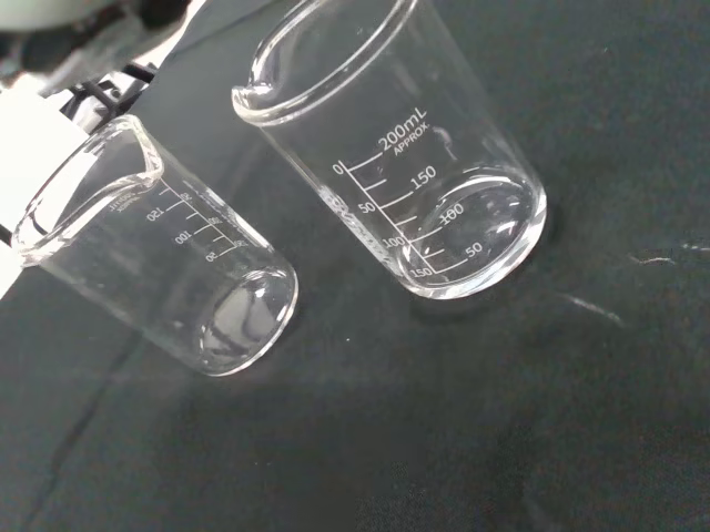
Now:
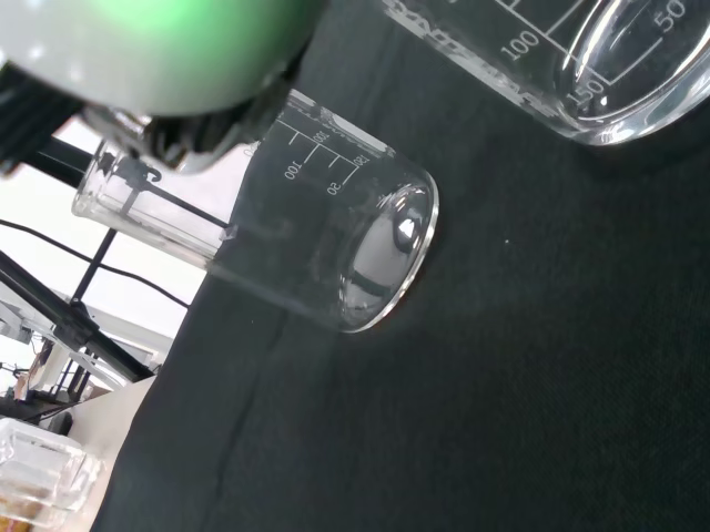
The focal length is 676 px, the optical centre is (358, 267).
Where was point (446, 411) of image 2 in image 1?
[291, 450]
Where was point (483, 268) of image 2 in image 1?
[328, 353]
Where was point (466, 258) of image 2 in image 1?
[316, 342]
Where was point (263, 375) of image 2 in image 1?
[106, 391]
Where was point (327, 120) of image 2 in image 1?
[227, 214]
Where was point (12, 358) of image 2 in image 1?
out of view
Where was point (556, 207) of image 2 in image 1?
[385, 327]
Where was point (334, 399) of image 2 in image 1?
[188, 425]
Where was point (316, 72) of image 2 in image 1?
[173, 111]
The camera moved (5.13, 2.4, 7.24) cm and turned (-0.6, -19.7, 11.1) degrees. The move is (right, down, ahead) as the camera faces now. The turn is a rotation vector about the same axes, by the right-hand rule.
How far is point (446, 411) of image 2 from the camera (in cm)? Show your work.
Same point in image 1: (291, 450)
Lens distortion: small
With the camera's turn undone = (291, 450) rotated by (0.6, 19.7, -11.1) degrees = (563, 435)
Parallax in x = 563 - 446 = 117 px
Pixels from centre = 563 - 358 = 205 px
Depth = (focal length * move right - pixels from centre * move ahead) / parallax = (676 * 5.13 - 205 * 7.24) / 117 = (3467.88 - 1484.2) / 117 = 1983.68 / 117 = 17.0 cm
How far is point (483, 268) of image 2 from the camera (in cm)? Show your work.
Same point in image 1: (328, 353)
Lens distortion: small
With the camera's turn undone = (328, 353) rotated by (0.6, 19.7, -11.1) degrees = (583, 331)
Parallax in x = 583 - 483 = 100 px
Pixels from centre = 583 - 358 = 225 px
Depth = (focal length * move right - pixels from centre * move ahead) / parallax = (676 * 5.13 - 225 * 7.24) / 100 = (3467.88 - 1629) / 100 = 1838.88 / 100 = 18.4 cm
